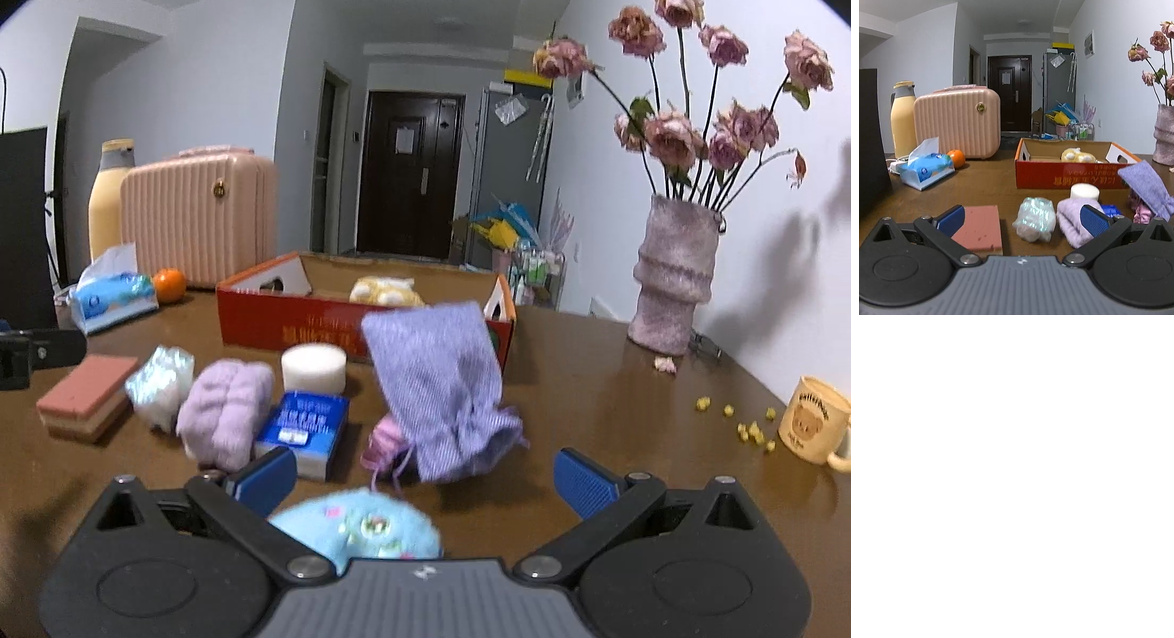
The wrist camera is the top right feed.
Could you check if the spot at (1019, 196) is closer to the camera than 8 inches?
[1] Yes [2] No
2

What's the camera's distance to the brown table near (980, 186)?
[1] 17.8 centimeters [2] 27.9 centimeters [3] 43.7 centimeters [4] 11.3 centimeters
3

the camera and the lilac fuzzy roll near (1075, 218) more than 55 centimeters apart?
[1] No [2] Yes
1

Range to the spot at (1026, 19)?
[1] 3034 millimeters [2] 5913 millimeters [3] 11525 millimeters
1

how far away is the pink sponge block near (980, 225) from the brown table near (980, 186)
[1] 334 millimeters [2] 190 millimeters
2

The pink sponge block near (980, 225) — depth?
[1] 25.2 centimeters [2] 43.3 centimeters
1

